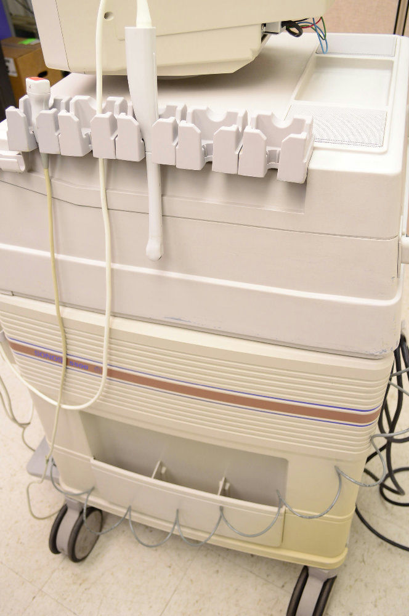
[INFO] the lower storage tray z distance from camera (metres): 1.398
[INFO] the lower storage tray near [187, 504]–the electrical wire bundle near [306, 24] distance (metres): 0.807
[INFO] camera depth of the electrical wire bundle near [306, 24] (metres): 1.342
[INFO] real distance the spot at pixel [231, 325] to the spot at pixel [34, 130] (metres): 0.362
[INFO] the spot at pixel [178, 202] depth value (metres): 1.056
